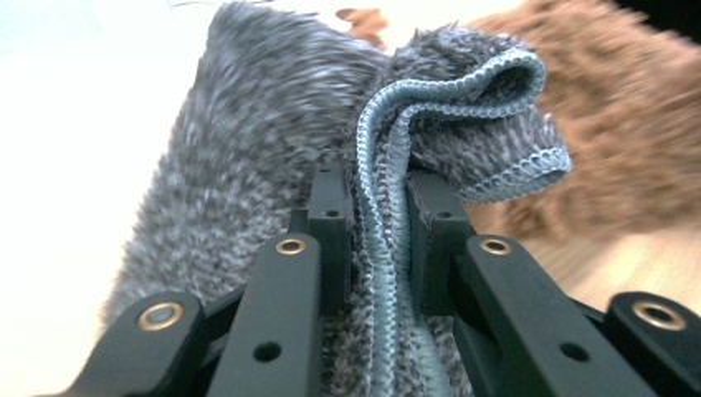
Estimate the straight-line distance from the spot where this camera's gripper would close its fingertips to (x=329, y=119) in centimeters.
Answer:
2.3

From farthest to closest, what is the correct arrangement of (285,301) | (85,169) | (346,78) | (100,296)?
(85,169) > (100,296) > (346,78) > (285,301)

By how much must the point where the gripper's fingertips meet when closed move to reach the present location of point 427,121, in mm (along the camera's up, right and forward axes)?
(18, 17, -4)

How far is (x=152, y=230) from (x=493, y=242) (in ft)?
0.360

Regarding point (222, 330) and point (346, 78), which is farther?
point (346, 78)

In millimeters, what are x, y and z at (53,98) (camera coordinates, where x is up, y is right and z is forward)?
(86, -253, 303)

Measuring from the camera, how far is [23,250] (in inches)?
8.08

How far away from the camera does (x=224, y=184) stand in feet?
0.394

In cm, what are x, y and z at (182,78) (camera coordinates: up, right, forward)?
(11.1, -15.5, 32.9)

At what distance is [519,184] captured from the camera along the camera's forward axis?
100 millimetres

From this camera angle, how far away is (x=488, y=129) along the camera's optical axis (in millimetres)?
101

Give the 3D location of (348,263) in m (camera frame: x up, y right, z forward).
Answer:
(-0.015, -0.001, 0.086)

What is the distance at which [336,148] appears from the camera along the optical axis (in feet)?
0.362

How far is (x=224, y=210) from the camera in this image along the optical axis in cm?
12.0

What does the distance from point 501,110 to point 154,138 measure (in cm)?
26.0

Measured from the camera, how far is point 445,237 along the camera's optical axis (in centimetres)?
8.0

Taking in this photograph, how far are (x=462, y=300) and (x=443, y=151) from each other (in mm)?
45

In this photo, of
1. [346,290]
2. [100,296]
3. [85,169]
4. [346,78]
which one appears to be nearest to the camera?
[346,290]

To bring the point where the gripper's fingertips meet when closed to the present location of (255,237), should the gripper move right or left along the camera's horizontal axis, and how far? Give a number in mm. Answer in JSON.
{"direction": "left", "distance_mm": 36}

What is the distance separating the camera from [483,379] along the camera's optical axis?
62mm

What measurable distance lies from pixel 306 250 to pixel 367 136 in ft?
0.128

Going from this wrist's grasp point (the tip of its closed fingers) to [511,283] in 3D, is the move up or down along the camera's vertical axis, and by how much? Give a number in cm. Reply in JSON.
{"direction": "down", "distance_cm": 2.0}

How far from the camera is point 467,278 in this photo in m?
0.073

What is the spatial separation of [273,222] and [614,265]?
0.205m

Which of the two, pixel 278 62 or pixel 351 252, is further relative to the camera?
pixel 278 62

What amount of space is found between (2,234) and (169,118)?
0.131 m
